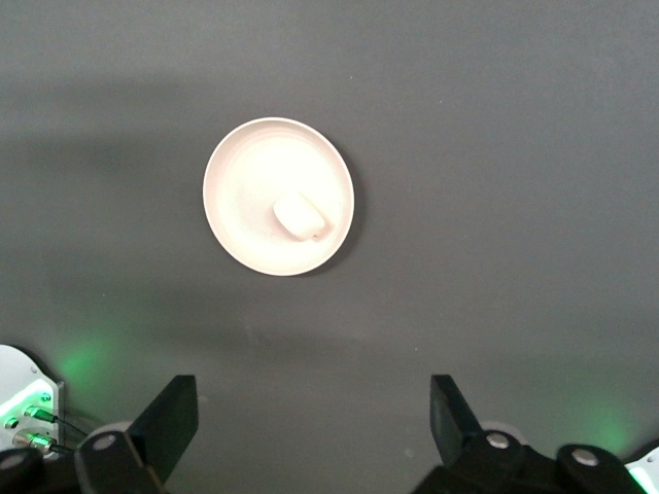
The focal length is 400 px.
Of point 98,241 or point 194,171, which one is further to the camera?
point 98,241

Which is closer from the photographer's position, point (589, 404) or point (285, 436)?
point (589, 404)

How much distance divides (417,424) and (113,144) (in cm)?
57.7

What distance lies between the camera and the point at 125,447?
107 millimetres

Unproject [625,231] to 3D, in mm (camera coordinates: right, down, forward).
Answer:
(337, -20, 454)

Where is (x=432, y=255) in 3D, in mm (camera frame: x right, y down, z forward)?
(127, 9, 501)

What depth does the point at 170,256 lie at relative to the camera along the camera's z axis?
0.57m

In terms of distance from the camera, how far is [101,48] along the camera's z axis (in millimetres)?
513

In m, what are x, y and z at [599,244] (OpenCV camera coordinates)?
(0.313, -0.005, 0.462)

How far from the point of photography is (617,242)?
0.46m

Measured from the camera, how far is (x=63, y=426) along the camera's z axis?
2.192 ft

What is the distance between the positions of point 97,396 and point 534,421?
681 millimetres

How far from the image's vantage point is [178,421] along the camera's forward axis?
135mm

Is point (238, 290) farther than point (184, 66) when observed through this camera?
Yes

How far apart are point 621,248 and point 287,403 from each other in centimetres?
48.5

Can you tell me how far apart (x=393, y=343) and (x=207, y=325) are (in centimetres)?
27.2

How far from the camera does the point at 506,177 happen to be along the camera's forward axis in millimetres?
463

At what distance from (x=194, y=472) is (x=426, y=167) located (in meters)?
0.62

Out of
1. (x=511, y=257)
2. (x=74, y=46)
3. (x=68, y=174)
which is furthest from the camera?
(x=68, y=174)

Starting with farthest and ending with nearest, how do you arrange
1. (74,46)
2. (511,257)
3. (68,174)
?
1. (68,174)
2. (74,46)
3. (511,257)

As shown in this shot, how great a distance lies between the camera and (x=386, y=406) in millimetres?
566

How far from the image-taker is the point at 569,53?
1.378ft

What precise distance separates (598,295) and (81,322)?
0.74m
